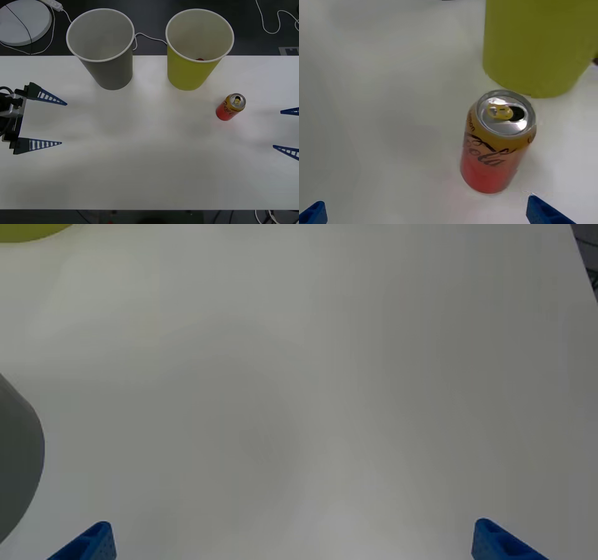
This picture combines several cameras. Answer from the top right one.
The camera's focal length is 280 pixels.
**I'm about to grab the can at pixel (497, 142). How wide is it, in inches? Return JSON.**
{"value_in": 2.4}

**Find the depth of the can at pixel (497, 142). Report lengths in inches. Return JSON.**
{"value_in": 9.5}

